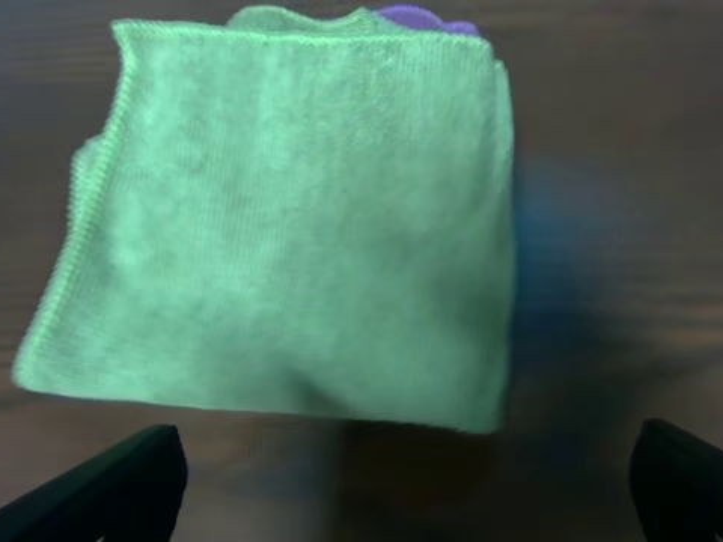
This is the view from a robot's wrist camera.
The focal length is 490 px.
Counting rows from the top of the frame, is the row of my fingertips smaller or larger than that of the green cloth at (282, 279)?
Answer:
larger
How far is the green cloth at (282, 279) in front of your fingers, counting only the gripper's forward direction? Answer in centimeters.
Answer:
6.9 centimeters
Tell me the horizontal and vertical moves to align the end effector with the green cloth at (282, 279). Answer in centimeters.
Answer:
left 3.6 centimeters; up 0.1 centimeters
